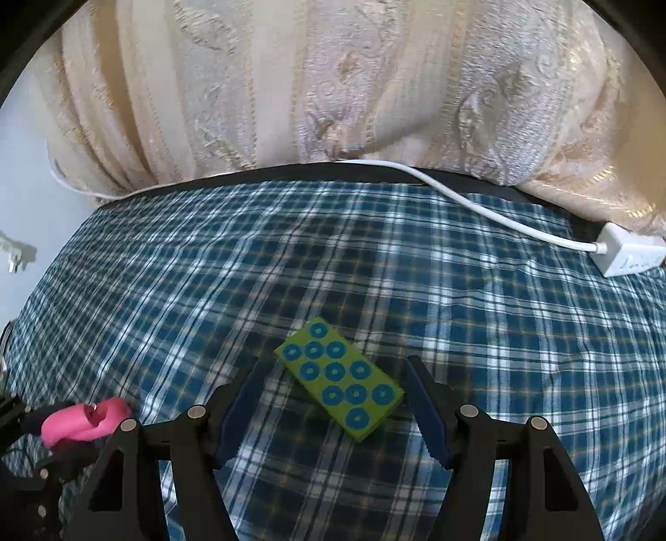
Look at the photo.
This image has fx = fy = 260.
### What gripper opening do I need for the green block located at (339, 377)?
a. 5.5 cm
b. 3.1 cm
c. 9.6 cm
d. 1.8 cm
b

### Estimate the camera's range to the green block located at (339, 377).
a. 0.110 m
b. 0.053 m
a

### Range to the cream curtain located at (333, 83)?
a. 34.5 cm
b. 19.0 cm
b

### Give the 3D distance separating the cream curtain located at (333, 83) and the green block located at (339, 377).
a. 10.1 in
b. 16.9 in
a

